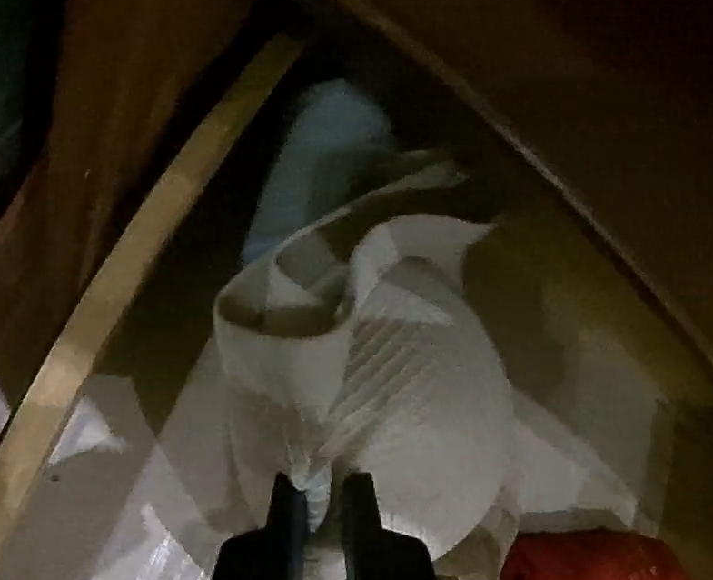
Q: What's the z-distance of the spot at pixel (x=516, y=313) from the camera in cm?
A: 27.2
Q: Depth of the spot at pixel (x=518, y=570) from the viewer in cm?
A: 22.3
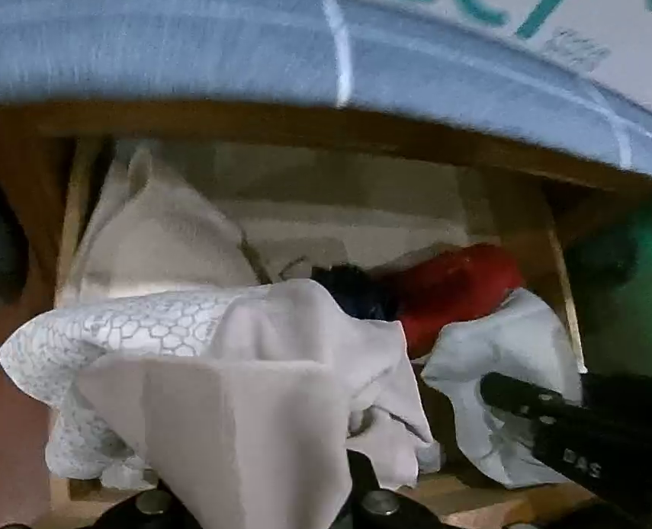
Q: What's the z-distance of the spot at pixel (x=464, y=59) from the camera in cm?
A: 14.4
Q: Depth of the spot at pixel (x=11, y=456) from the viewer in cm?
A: 43.1
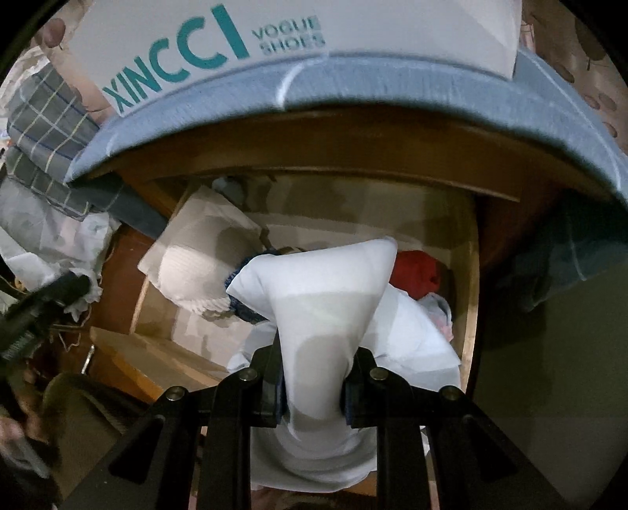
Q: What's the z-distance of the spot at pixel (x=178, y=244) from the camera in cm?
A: 25.6
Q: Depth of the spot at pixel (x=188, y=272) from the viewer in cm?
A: 24.4
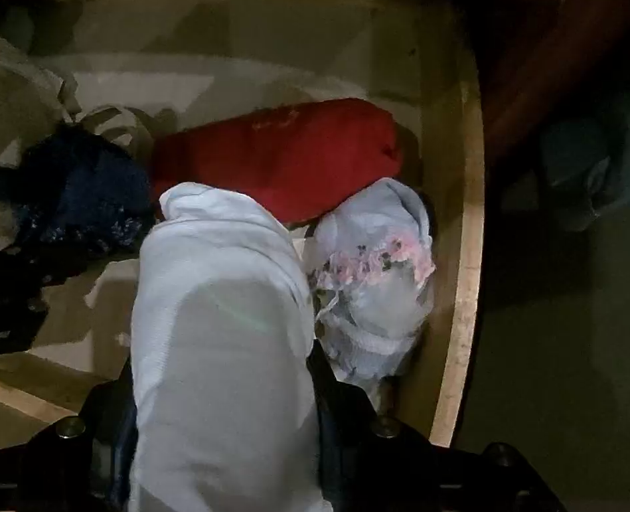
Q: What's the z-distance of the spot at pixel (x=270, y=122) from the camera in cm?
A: 19.2
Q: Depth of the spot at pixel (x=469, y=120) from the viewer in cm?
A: 17.5
